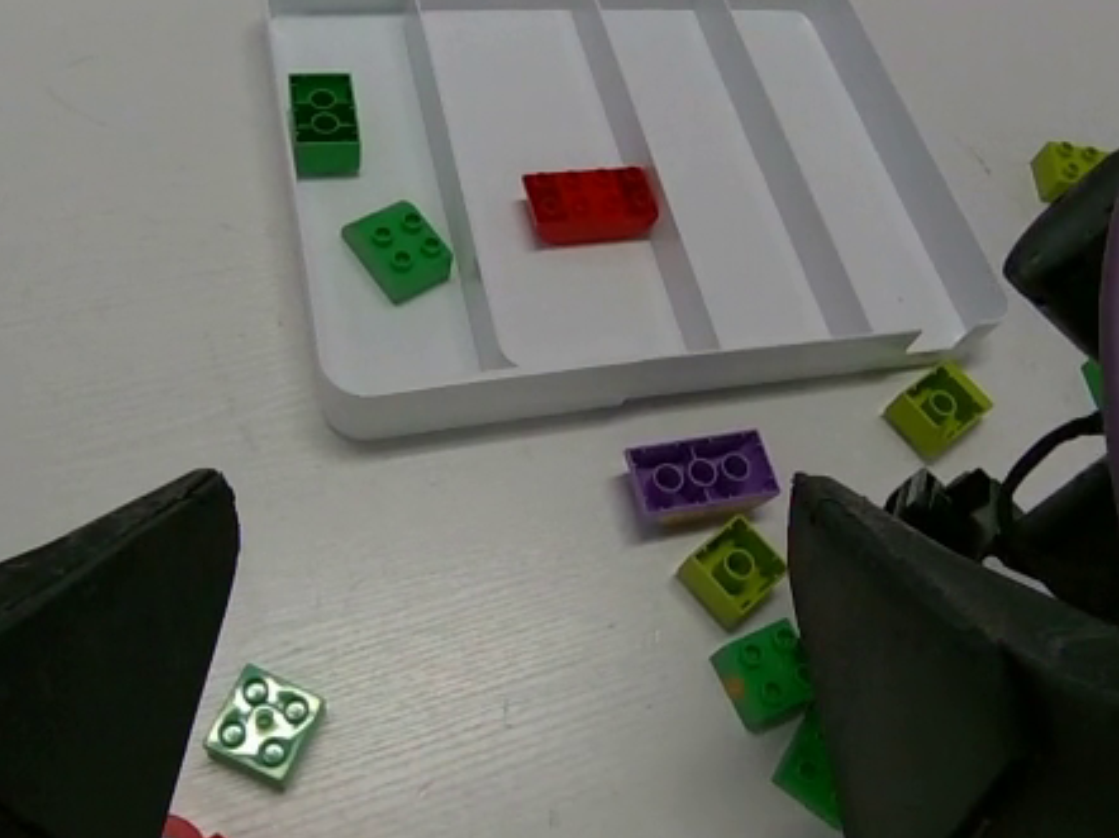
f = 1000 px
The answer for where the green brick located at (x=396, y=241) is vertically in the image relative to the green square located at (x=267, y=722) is up.
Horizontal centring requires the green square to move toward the right.
